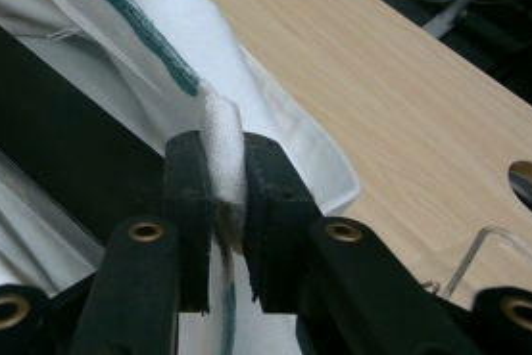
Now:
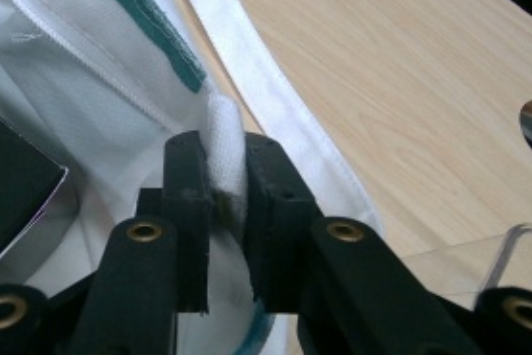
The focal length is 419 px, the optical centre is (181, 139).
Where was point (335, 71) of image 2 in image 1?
[357, 130]
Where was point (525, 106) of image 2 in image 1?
[513, 165]
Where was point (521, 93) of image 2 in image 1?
[509, 155]
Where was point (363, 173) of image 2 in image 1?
[381, 208]
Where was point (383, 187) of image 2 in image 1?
[397, 219]
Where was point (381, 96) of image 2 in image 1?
[394, 151]
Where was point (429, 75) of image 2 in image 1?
[432, 137]
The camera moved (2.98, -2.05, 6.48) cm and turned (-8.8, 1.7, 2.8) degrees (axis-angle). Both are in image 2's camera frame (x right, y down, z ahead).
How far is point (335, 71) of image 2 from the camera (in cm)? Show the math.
In image 1: (357, 130)
Lens distortion: small
Without the rotation = (357, 130) rotated by (8.8, -1.7, -2.8) degrees = (343, 57)
Disparity in y = 57 - 71 = -14 px
Pixels from centre = 57 - 139 = -82 px
Depth = (focal length * move down - pixels from centre * move ahead) / disparity = (419 * (-2.05) - (-82) * 6.48) / (-14) = (-858.95 - (-531.36)) / (-14) = -327.59 / (-14) = 23.4 cm
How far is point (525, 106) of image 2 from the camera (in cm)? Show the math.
In image 1: (513, 165)
Lens distortion: small
Without the rotation = (513, 165) rotated by (8.8, -1.7, -2.8) degrees = (494, 85)
Disparity in x = 494 - 525 = -31 px
Pixels from centre = 494 - 181 = 313 px
Depth = (focal length * move right - pixels from centre * move ahead) / disparity = (419 * 2.98 - 313 * 6.48) / (-31) = (1248.62 - 2028.24) / (-31) = -779.62 / (-31) = 25.1 cm
